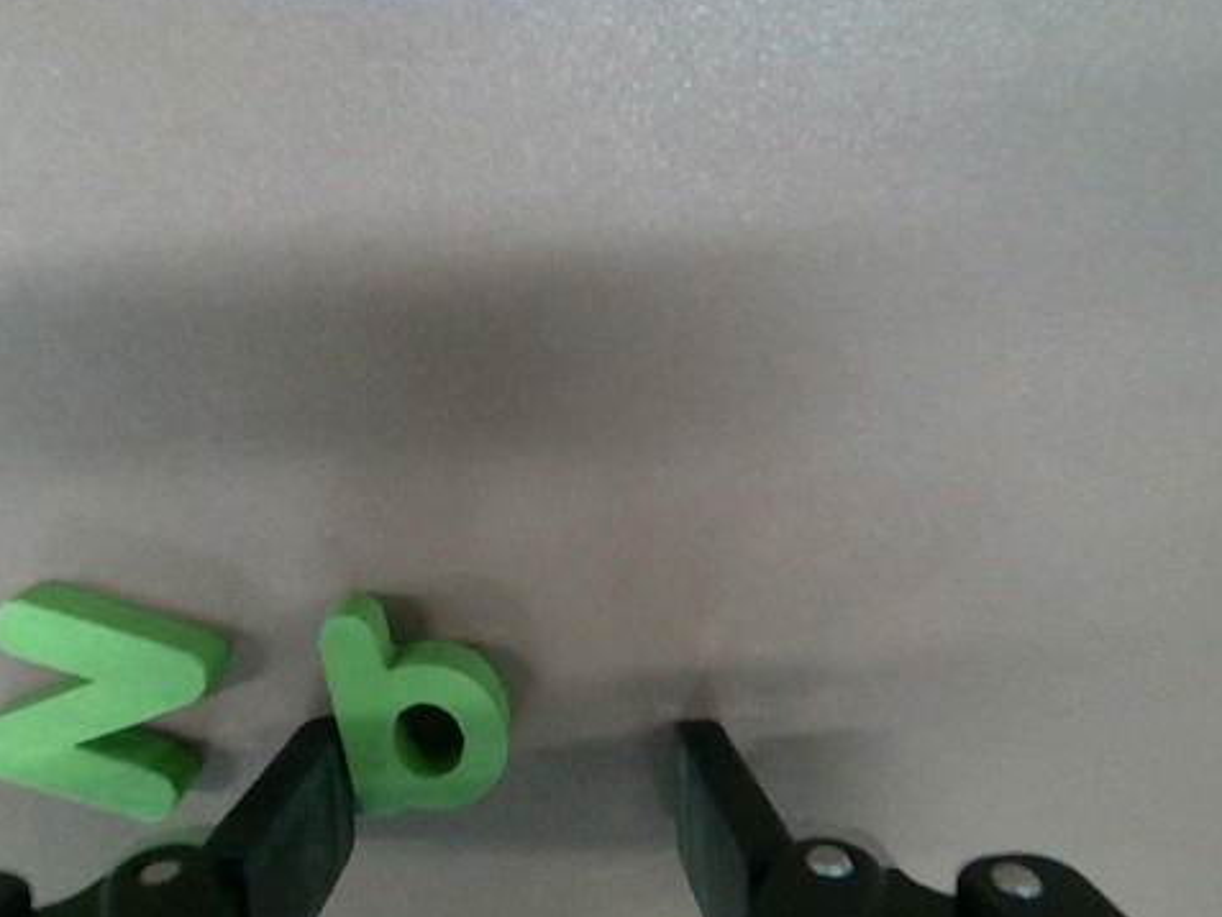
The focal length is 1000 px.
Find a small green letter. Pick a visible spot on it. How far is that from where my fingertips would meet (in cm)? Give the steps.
Where the fingertips would meet: pixel (511, 759), depth ≈ 16.4 cm
Small green letter: pixel (421, 713), depth ≈ 15.0 cm
Ahead = object depth - fingertip depth = 15.0 - 16.4 = -1.4 cm
Right of the fingertips ≈ -1.3 cm
Down from the fingertips ≈ -1.2 cm
Straight-line distance = √(ahead² + right² + down²) = √((-1.4)² + (-1.3)² + (-1.2)²) = 2.3 cm
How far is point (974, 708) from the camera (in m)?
0.147
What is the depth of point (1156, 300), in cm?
13.2
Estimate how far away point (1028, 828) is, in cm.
15.2
